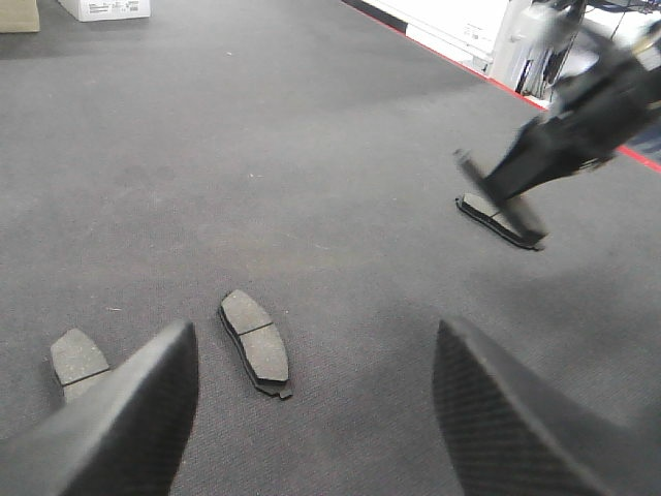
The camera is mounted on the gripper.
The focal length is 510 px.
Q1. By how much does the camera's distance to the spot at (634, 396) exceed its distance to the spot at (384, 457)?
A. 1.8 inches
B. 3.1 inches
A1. B. 3.1 inches

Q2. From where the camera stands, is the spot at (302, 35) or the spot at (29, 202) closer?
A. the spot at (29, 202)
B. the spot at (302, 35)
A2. A. the spot at (29, 202)

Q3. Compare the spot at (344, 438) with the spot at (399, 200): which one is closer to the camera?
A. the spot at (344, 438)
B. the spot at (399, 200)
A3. A. the spot at (344, 438)

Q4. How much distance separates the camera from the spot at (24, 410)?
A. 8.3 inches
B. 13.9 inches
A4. B. 13.9 inches

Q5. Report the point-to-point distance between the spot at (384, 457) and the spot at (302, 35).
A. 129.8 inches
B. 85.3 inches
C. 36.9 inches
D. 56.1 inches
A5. C. 36.9 inches

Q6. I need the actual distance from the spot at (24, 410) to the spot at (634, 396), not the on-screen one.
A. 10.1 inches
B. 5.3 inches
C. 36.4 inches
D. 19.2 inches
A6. D. 19.2 inches

